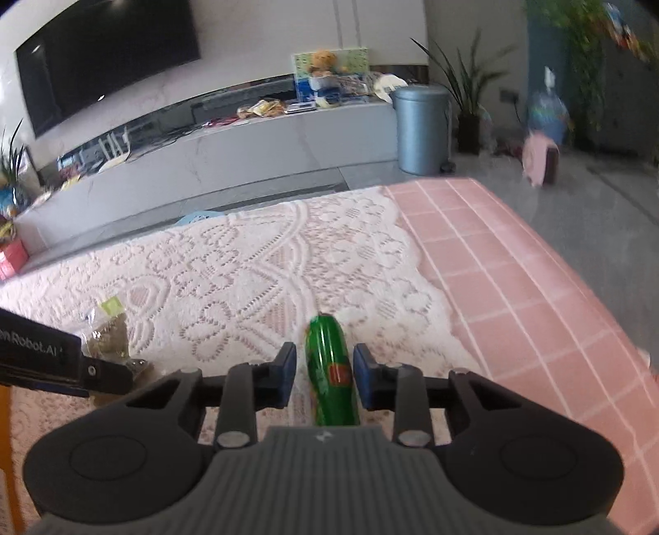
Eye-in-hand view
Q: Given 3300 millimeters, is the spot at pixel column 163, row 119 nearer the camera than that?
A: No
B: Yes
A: B: Yes
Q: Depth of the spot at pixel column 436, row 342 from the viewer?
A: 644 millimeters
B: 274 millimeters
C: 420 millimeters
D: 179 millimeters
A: D: 179 millimeters
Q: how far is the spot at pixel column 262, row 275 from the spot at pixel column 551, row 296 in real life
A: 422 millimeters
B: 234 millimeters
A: B: 234 millimeters
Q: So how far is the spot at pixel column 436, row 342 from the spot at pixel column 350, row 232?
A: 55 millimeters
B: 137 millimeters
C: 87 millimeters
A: B: 137 millimeters
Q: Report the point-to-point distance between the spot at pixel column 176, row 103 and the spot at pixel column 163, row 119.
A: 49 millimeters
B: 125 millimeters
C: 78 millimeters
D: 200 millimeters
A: B: 125 millimeters
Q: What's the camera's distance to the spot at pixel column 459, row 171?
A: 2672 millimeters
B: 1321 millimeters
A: B: 1321 millimeters
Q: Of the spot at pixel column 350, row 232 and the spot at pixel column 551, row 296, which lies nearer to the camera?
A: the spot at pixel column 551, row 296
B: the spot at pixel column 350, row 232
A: A: the spot at pixel column 551, row 296
